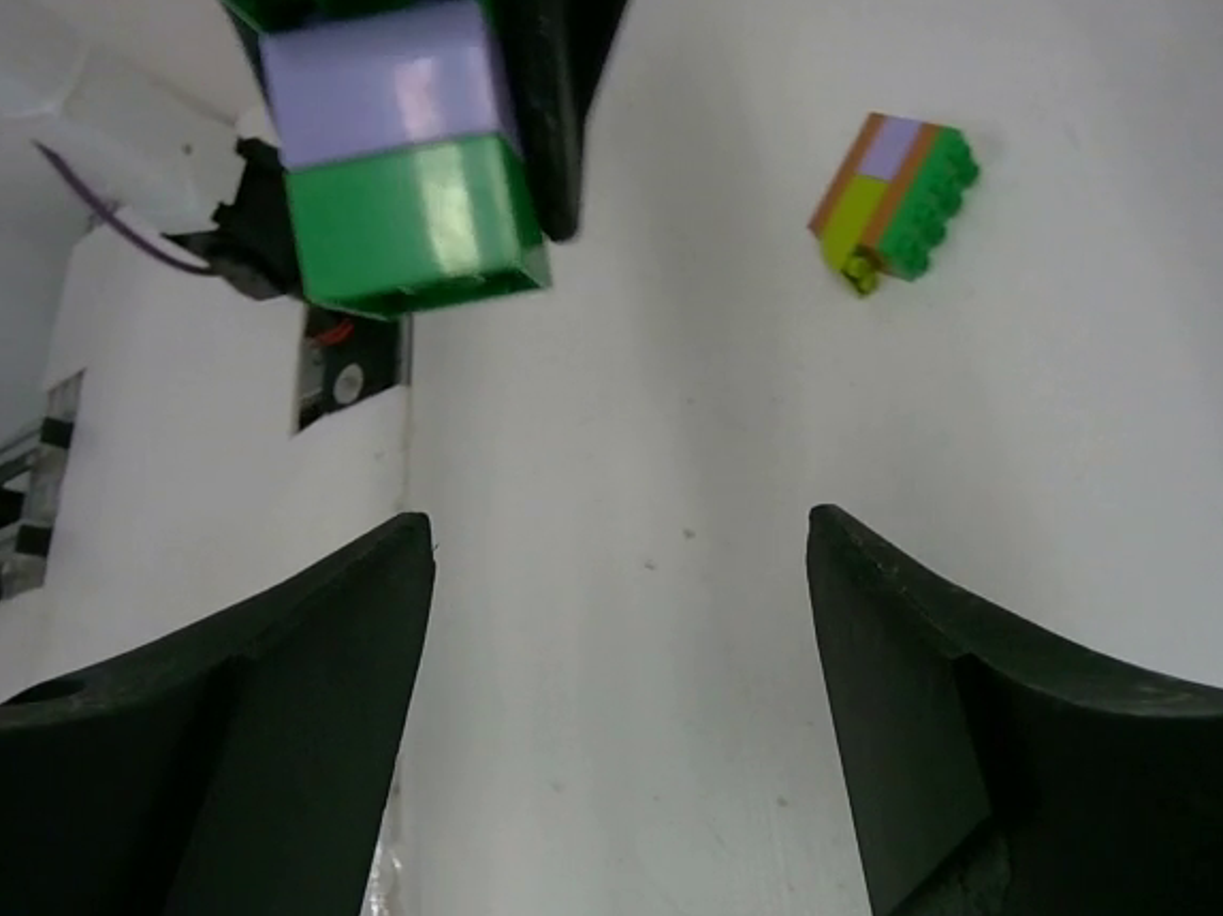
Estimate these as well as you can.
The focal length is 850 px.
<question>Measuring sideways from the purple lego at (372,84), which edge of the frame, left or right, could a ruler reach in the shortest distance?</question>
<answer>left</answer>
<question>Is the green lego at (427,227) neither left of the centre nor in the exact middle of the photo?</question>
<answer>no</answer>
<question>If you were aiming the camera, would you swing it left or right to put the purple lego at (372,84) dead centre?</question>
<answer>left</answer>
